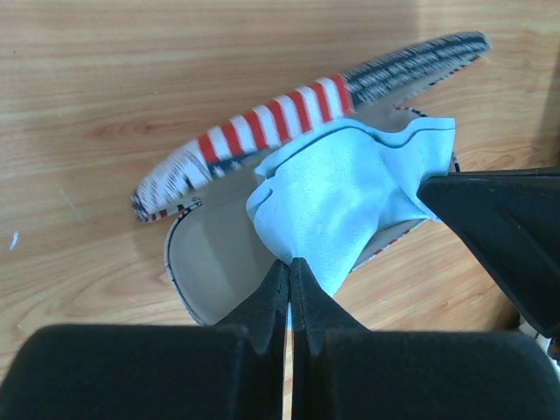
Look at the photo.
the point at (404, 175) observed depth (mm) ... 167
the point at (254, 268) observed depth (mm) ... 145
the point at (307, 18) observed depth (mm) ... 170
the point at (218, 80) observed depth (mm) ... 159
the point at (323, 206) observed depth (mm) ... 150
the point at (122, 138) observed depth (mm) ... 148
